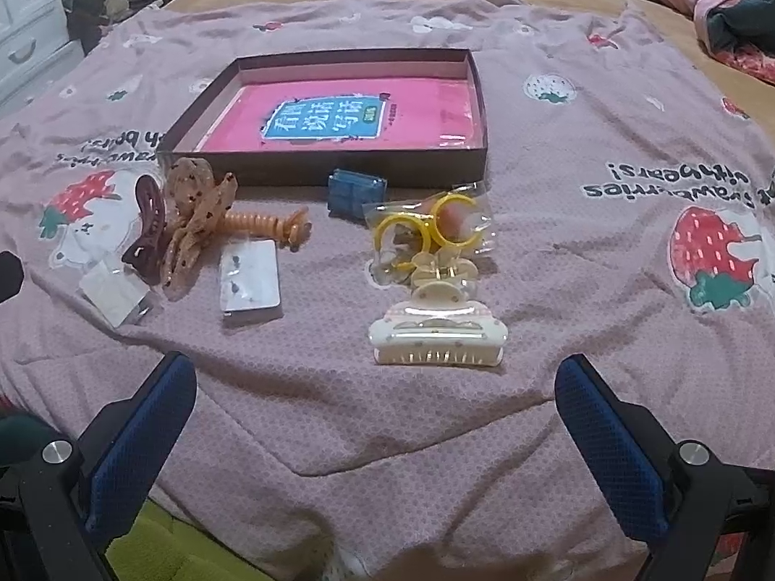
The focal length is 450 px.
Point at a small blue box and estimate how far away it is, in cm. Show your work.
Location: (352, 192)
Edge pixels: (329, 191), (383, 201)
Apparent span = sqrt((383 - 329)**2 + (201 - 191)**2) = 55 px
True span ~ 4.3 cm
Distance = focal length * true span / apparent span = 450 * 4.3 / 55 = 35.2 cm
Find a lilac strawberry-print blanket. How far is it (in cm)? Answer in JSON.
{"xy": [658, 244], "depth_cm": 28.9}
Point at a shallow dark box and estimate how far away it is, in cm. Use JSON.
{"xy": [308, 163], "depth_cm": 36.4}
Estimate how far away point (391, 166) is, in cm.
35.8
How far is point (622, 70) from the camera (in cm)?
49.9
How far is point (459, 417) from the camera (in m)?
0.216
